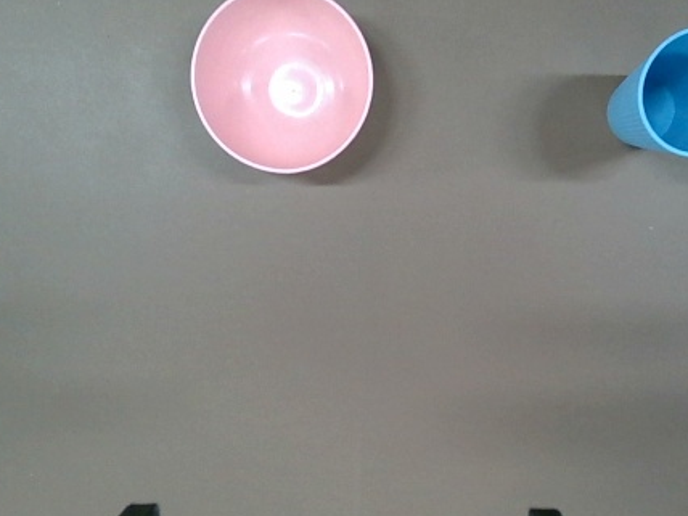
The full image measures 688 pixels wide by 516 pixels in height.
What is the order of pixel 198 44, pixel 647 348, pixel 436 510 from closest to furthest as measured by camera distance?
pixel 198 44 → pixel 647 348 → pixel 436 510

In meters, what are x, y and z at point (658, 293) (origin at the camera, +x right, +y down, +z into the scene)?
(0.270, 0.030, 0.513)

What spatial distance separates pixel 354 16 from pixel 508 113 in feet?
0.48

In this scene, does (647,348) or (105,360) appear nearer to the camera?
(647,348)

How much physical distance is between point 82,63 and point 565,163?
40.7cm

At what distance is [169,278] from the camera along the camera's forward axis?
55.2cm

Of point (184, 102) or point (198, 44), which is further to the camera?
point (184, 102)

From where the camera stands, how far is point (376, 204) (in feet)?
1.73

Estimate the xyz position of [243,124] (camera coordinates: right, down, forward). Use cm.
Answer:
(-7.8, -10.4, 50.4)

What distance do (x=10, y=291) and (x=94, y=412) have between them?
5.07 inches

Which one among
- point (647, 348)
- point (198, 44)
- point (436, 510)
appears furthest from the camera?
point (436, 510)

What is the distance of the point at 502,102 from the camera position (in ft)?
1.67

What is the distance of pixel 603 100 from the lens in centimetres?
50.1

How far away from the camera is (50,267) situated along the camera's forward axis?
0.56 metres

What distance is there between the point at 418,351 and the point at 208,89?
0.27m

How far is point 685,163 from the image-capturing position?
499 millimetres

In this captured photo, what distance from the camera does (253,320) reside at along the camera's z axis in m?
0.55

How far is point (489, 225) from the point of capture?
520mm

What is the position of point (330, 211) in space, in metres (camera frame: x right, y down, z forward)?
(-0.011, -0.039, 0.532)

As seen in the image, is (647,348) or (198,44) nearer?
(198,44)

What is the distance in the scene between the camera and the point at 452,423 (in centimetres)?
54.2

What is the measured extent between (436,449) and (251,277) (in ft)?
0.73

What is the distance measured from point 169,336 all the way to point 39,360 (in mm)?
122
